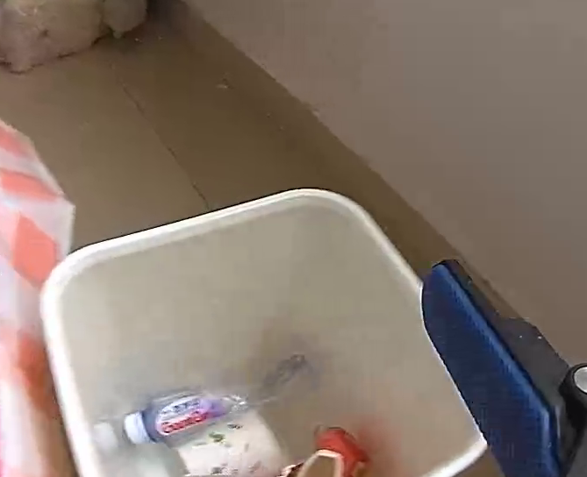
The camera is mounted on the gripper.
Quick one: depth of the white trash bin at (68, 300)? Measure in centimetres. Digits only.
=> 33
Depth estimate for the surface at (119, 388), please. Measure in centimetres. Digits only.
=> 42
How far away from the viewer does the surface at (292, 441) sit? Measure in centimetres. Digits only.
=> 48
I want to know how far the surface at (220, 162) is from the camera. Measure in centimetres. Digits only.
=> 80
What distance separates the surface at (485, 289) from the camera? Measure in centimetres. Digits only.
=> 59
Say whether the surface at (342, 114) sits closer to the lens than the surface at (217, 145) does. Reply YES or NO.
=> YES
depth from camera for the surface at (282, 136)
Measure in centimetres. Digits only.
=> 82
